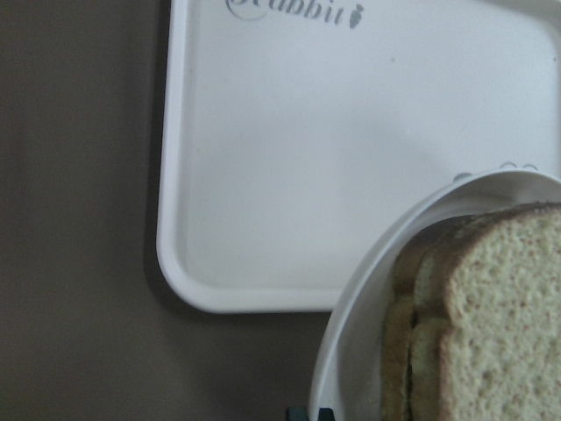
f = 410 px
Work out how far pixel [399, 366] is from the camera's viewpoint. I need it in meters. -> It's roughly 0.155 m from the lens.
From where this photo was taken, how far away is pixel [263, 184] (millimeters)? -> I'd say 231 mm.
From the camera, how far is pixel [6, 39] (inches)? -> That's 7.7 in.
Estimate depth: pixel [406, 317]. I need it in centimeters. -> 15.6 cm or so.
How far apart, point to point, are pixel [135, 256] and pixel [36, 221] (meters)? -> Best guess: 0.049 m.
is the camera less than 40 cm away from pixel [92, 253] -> yes
